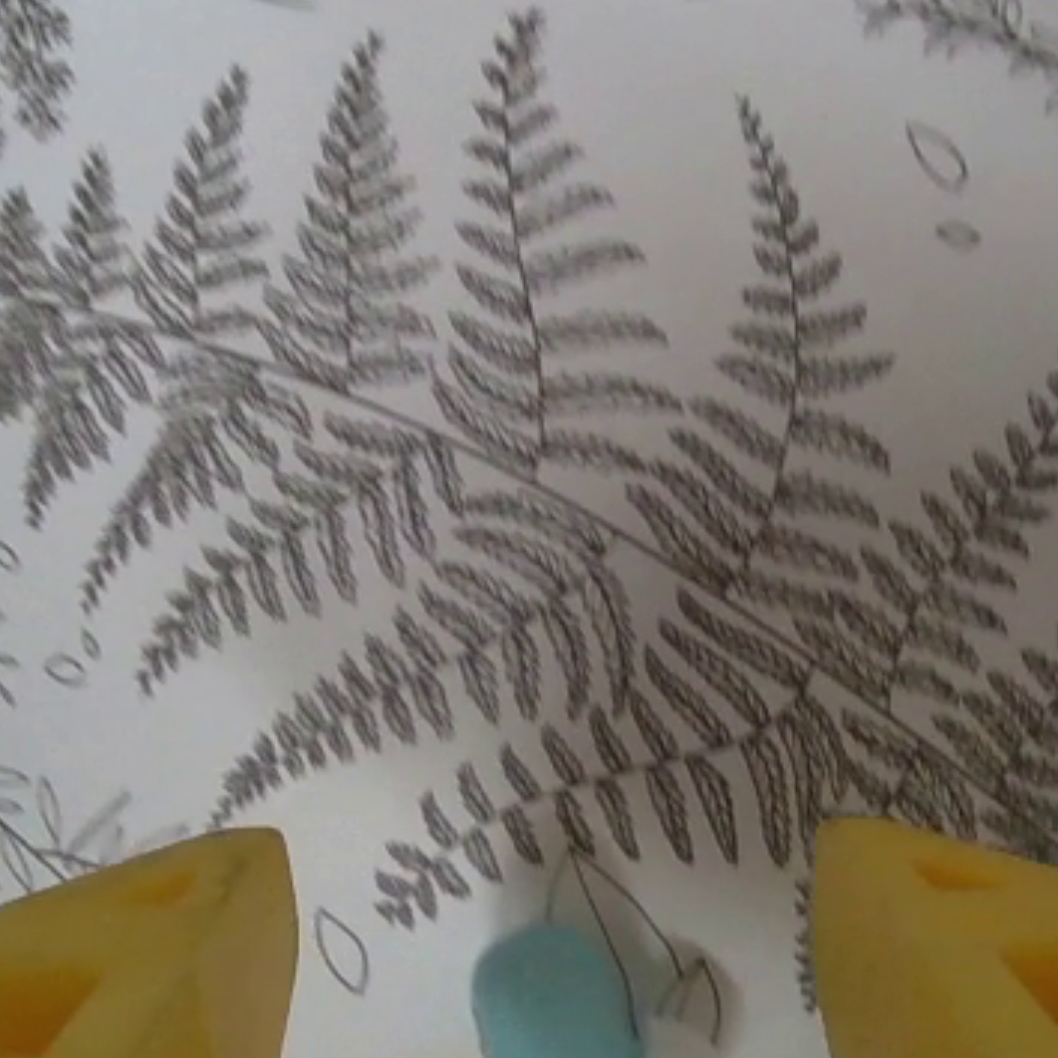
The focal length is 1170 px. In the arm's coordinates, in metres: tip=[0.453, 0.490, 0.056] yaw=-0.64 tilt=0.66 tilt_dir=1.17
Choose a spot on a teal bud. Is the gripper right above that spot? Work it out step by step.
Teal bud: at (548, 1038)
Spot straight below the gripper: (604, 824)
Offset right in the image ~ -0.005 m
Offset up in the image ~ -0.020 m
Image right, in the arm's axes = (cos(yaw), sin(yaw)) = (cos(-0.64), sin(-0.64)) = (0.802, -0.597)
Image up, in the arm's axes = (-sin(yaw), cos(yaw)) = (0.597, 0.802)
Move = offset right * image right + offset up * image up = -0.005 * (0.802, -0.597) + (-0.020) * (0.597, 0.802) = (-0.016, -0.013) m
Target = tip + move = (0.453, 0.490) + (-0.016, -0.013) = (0.437, 0.477) m
Length of the move = sqrt((-0.016)**2 + (-0.013)**2) = 0.021 m
Lined up (within 0.02 m)? 0.021 >= 0.02, so no
